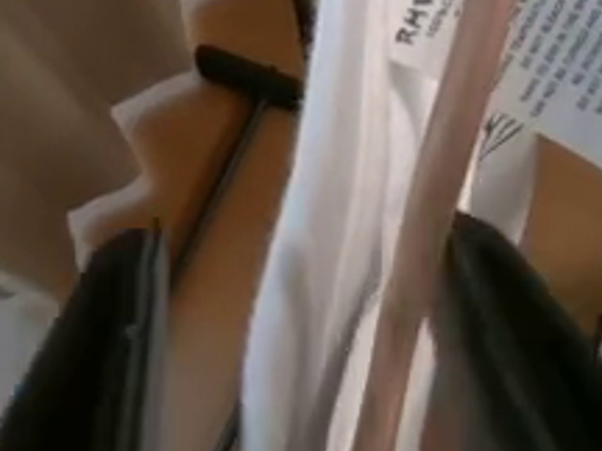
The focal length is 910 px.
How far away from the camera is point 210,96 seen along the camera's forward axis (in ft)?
4.35

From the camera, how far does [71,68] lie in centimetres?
104.8

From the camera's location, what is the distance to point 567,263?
1212mm

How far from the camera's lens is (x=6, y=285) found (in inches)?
42.27

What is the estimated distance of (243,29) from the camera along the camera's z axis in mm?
1347

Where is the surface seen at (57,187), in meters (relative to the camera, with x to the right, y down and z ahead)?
(-0.310, -0.048, 1.125)

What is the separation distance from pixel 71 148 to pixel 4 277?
17.4 centimetres

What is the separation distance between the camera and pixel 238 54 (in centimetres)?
133.4

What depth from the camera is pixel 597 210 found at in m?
1.23

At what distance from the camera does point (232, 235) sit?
1260mm

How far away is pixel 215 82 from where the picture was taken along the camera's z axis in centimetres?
132.8

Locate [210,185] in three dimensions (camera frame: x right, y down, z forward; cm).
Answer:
(-13.3, -5.7, 128.0)

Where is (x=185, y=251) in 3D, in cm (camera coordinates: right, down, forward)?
(-16.6, 3.7, 125.6)
